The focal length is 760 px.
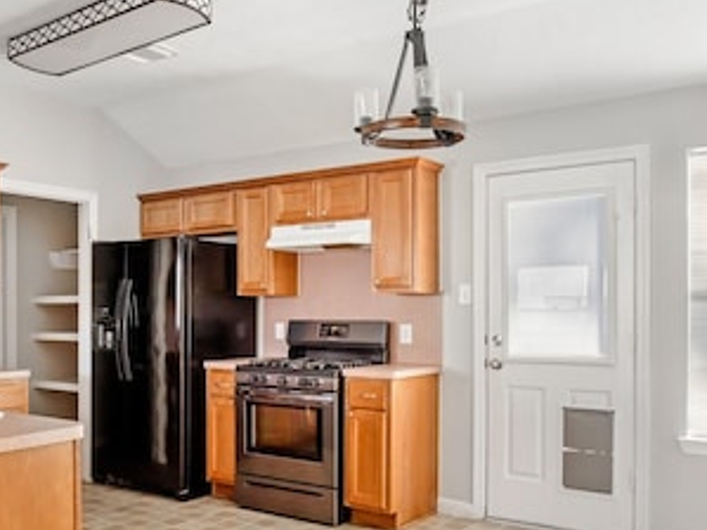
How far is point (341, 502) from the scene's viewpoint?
4530 mm

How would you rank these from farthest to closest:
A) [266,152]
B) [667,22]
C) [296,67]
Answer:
[266,152] → [296,67] → [667,22]

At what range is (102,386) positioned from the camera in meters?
5.31

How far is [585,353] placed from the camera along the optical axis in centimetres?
450

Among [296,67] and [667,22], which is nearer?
[667,22]

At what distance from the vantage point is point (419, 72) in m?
2.61

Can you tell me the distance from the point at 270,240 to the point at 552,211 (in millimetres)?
1824

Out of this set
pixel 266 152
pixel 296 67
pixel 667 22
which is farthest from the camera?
pixel 266 152

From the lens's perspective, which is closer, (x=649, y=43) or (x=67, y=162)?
(x=649, y=43)

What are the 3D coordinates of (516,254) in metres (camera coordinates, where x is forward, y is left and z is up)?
(4.74, -0.96, 0.06)

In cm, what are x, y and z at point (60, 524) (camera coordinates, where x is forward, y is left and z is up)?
(216, 89, -78)

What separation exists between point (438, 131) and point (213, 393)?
306 centimetres

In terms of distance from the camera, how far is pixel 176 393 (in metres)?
5.05

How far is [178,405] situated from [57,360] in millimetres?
1784

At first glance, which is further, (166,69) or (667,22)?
(166,69)

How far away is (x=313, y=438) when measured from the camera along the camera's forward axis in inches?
181

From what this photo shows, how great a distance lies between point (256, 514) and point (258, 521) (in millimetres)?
165

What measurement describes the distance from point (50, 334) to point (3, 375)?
1877 mm

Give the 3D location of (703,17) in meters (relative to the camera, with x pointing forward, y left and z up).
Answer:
(3.76, -1.58, 1.13)

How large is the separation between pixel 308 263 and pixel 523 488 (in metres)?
2.08

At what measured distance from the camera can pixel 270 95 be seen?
5037mm

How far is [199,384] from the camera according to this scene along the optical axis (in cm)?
516

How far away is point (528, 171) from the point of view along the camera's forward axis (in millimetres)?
4702
